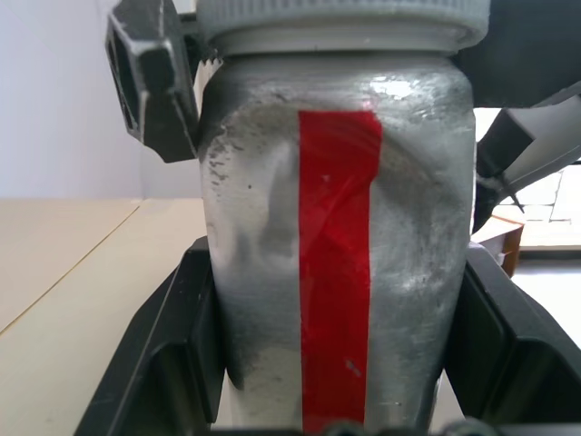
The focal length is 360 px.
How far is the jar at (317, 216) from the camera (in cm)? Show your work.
Real size ≈ 4.6 cm
Opposite edges: (205, 216), (470, 216)
Size in the image = 470 − 205 = 265 px
Distance = focal length × real size / size in the image = 360 × 4.6 / 265 = 6.2 cm
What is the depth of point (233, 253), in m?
0.061
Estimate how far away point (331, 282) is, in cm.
5.8
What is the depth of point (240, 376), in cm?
7.2
